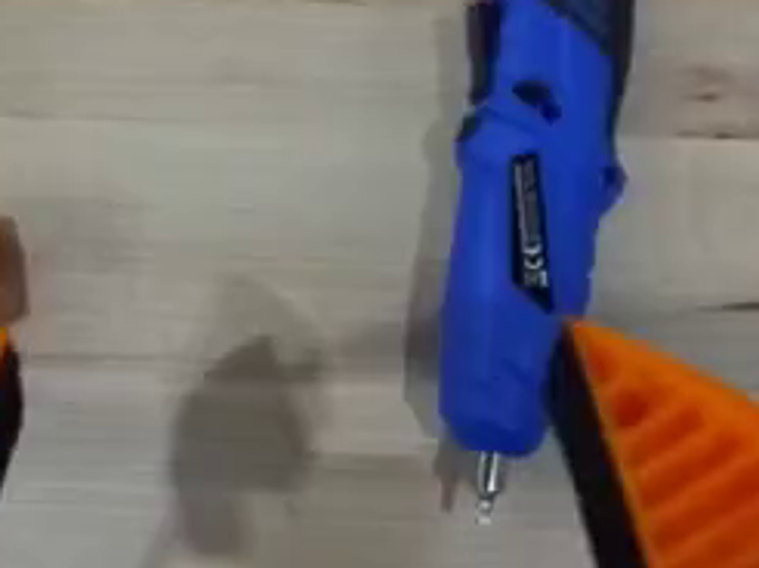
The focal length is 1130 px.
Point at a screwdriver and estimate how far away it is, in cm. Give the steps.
Location: (550, 23)
Opposite edges: (459, 178), (619, 192)
Apparent span = √((619 - 459)² + (192 - 178)²) = 161 px
Physical span ≈ 5.3 cm
Distance from the camera = focal length × physical span / apparent span = 1130 × 5.3 / 161 = 37.2 cm
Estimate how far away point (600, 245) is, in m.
0.396
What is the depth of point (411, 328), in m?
0.397
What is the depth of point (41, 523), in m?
0.397
